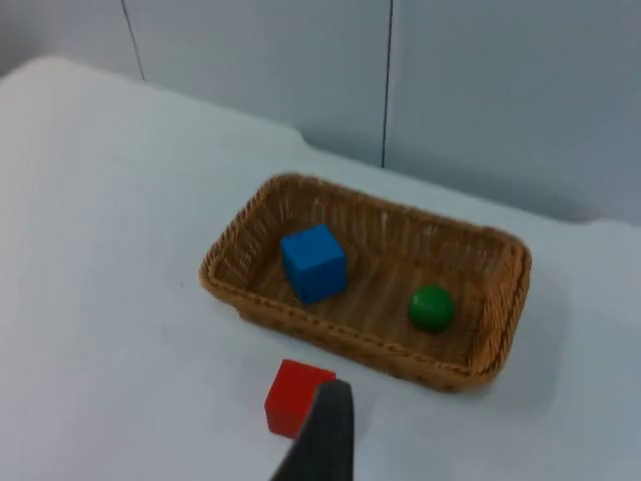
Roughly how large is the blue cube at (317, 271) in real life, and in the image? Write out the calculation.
Real span ≈ 7.0 cm
Edges: (303, 231), (327, 296)
Apparent span = √((327 − 303)² + (296 − 231)²) = 69 px
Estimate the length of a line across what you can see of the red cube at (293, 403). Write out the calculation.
Real span ≈ 6.4 cm
Edges: (280, 434), (310, 366)
Apparent span = √((310 − 280)² + (434 − 366)²) = 74 px
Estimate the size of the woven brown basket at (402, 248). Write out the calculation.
Real span ≈ 29.5 cm
Edges: (222, 234), (516, 325)
Apparent span = √((516 − 222)² + (325 − 234)²) = 308 px
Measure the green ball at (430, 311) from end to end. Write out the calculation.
Real span ≈ 4.3 cm
Edges: (425, 329), (438, 285)
Apparent span = √((438 − 425)² + (329 − 285)²) = 46 px
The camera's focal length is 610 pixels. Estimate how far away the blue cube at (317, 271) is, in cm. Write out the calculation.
Depth = focal length × real span / apparent span = 610 × 7.0 / 69 = 61.9 cm
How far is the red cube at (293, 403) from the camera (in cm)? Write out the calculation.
Depth = focal length × real span / apparent span = 610 × 6.4 / 74 = 52.8 cm
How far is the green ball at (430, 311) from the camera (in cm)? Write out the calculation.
Depth = focal length × real span / apparent span = 610 × 4.3 / 46 = 57.0 cm
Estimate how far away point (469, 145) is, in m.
0.74
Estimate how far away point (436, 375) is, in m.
0.51
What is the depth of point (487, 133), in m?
0.71
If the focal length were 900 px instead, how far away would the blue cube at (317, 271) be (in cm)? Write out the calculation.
Depth = focal length × real span / apparent span = 900 × 7.0 / 69 = 91.3 cm
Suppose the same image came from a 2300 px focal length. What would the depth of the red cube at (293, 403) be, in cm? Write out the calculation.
Depth = focal length × real span / apparent span = 2300 × 6.4 / 74 = 198.9 cm
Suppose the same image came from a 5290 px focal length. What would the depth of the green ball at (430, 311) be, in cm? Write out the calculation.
Depth = focal length × real span / apparent span = 5290 × 4.3 / 46 = 494.5 cm
